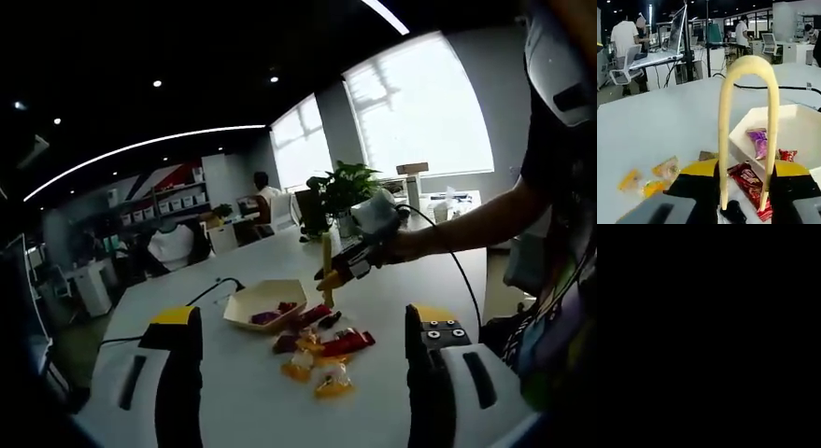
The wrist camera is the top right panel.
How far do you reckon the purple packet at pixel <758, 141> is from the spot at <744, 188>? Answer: 88 millimetres
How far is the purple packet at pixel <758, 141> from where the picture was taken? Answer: 244 millimetres
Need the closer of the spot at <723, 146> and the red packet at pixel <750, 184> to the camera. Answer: the spot at <723, 146>
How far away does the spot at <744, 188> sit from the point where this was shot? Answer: 184 millimetres
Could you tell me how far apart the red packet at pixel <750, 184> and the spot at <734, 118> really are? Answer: 200 millimetres
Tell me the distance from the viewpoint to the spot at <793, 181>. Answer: 70 millimetres
